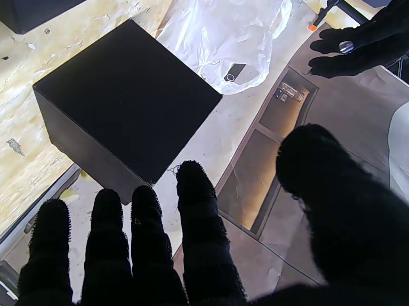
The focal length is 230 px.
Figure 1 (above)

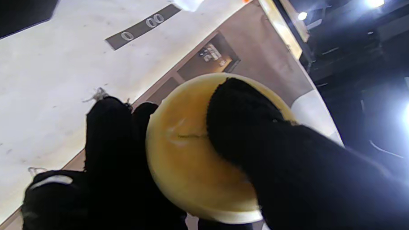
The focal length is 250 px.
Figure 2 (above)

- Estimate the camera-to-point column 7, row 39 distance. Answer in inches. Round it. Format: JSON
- {"result_in": 17}
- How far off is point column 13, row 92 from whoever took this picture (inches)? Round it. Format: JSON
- {"result_in": 16}
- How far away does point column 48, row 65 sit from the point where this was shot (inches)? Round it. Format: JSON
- {"result_in": 18}
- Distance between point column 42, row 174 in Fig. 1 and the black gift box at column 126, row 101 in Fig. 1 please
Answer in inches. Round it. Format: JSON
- {"result_in": 11}
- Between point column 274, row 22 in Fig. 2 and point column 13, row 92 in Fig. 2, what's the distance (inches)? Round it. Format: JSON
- {"result_in": 41}
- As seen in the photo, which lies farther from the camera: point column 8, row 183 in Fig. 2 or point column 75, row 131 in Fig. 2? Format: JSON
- {"result": "point column 75, row 131 in Fig. 2"}
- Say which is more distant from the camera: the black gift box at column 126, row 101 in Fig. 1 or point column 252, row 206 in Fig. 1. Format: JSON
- {"result": "point column 252, row 206 in Fig. 1"}
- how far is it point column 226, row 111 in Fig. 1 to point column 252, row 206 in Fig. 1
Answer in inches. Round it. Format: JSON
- {"result_in": 12}
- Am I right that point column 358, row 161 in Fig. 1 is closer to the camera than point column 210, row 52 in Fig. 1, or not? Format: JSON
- {"result": false}
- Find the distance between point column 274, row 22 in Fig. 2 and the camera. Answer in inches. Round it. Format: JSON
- {"result_in": 45}
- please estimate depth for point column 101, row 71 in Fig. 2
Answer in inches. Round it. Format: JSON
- {"result_in": 21}
